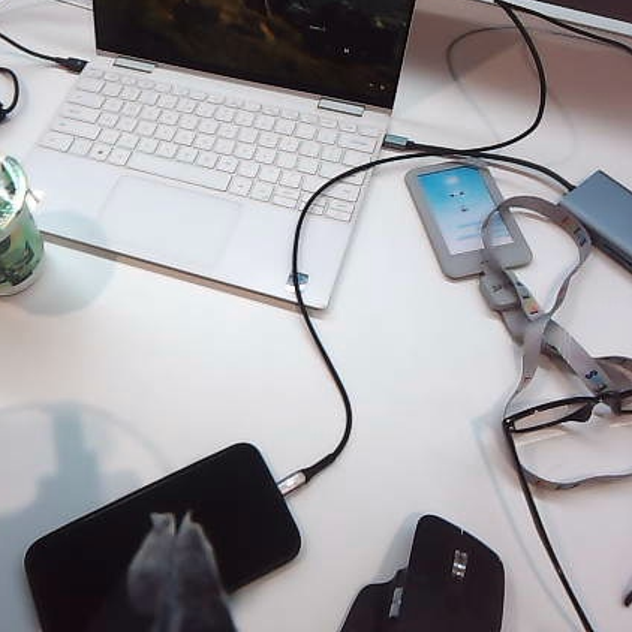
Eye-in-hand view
Can you estimate how long the keyboard @ 244,149 is? No need to be exact. Answer in a sentence. The longest measurement of the keyboard @ 244,149 is around 28 centimetres.
I'd like the distance from the camera to the phone @ 78,563. No need to be exact. Answer in a sentence. In camera coordinates, the phone @ 78,563 has a depth of 43 centimetres.
Tell me the distance from the viewpoint to the keyboard @ 244,149. No need to be exact. Answer in a sentence. The depth of the keyboard @ 244,149 is 60 centimetres.
